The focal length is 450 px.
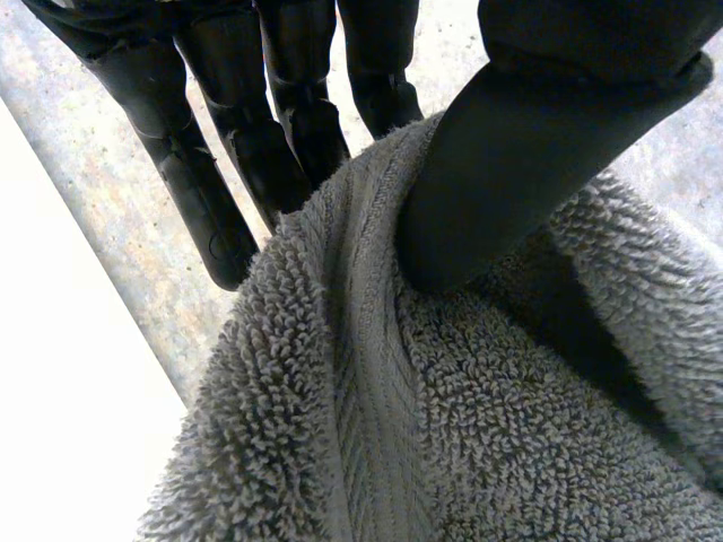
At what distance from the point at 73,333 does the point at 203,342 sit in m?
0.190

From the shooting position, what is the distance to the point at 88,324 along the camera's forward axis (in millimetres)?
686

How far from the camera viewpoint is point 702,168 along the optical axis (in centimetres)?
81.0

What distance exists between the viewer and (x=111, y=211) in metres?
0.745

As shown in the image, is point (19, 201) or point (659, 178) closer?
point (19, 201)

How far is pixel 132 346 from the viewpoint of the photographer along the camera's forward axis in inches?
28.41

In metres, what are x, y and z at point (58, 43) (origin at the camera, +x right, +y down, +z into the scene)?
(-0.508, -0.387, 0.734)

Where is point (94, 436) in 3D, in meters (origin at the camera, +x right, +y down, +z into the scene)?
(-0.403, 0.243, 0.661)

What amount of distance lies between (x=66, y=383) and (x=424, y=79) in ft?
2.508

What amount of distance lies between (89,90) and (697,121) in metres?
1.078

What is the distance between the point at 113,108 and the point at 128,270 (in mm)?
274

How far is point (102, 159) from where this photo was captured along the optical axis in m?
0.743

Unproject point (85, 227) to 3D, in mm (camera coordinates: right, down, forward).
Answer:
(-468, -80, 742)

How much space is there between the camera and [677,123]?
805 mm

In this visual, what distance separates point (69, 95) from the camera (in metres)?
0.736

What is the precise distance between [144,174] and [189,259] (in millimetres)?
163

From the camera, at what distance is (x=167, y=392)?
72.4 cm

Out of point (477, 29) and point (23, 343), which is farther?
point (477, 29)

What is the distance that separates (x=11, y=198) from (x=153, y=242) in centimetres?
20.7

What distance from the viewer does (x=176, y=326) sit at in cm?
75.2

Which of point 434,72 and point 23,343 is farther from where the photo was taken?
point 434,72
